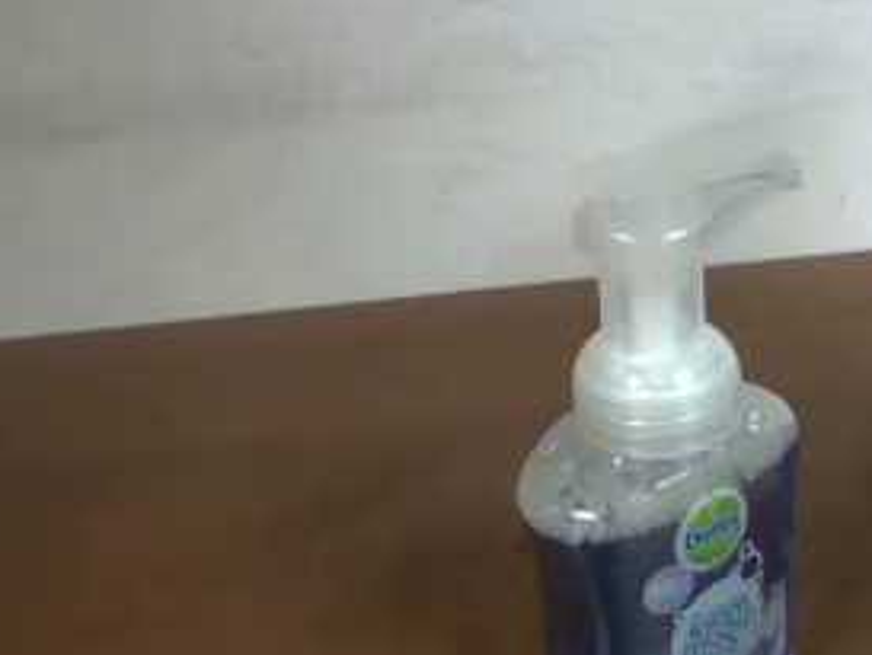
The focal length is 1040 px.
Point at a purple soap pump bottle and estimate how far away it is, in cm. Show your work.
Pixel: (653, 493)
Endpoints: (525, 466), (793, 469)
Apparent span = √((793 - 525)² + (469 - 466)²) = 268 px
True span ≈ 7.1 cm
Depth = focal length · true span / apparent span = 1040 · 7.1 / 268 = 27.6 cm
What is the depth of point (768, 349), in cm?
52.2
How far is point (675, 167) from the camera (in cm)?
59.5
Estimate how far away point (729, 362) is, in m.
0.260
